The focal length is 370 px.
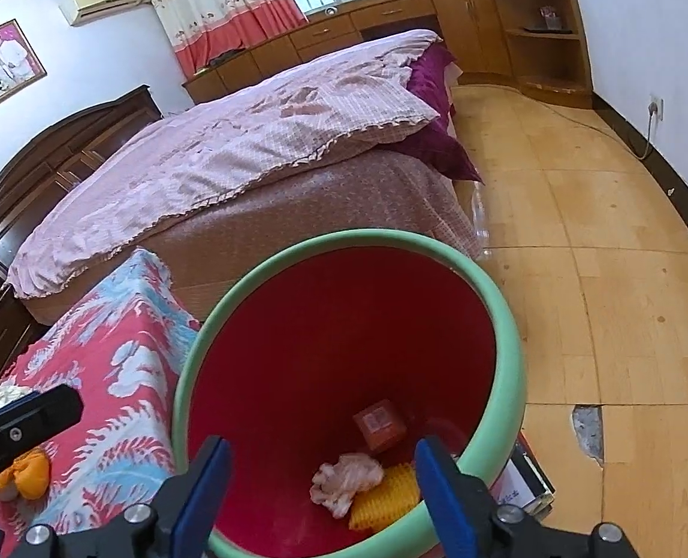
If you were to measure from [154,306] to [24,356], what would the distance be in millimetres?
287

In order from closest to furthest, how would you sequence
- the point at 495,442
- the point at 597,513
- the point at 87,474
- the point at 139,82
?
the point at 495,442
the point at 87,474
the point at 597,513
the point at 139,82

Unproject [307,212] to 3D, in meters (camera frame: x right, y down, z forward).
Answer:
(-0.065, -0.122, 0.664)

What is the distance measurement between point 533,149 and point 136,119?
8.862ft

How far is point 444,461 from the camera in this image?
9.3cm

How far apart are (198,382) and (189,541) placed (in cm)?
22.2

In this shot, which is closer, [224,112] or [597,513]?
[597,513]

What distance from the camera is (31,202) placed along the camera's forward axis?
1600 mm

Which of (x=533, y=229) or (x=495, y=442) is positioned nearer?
(x=495, y=442)

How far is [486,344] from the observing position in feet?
0.73

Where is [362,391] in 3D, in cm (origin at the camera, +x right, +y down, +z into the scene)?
(2.0, 12.0, 38.1)

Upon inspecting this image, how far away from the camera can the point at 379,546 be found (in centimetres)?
11.4

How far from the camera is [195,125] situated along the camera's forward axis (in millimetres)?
1673

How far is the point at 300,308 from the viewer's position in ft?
1.04

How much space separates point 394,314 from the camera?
0.31m

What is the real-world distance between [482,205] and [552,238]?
28.6 centimetres

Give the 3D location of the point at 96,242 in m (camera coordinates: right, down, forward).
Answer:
(-0.753, -0.147, 0.953)

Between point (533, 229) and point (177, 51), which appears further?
point (177, 51)

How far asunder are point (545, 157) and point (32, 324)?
8.216 ft

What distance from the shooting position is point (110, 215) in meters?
0.98

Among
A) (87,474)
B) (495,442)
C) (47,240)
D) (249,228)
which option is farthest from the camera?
(47,240)

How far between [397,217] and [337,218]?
4.16 inches

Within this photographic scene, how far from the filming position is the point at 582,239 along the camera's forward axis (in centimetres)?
92.4
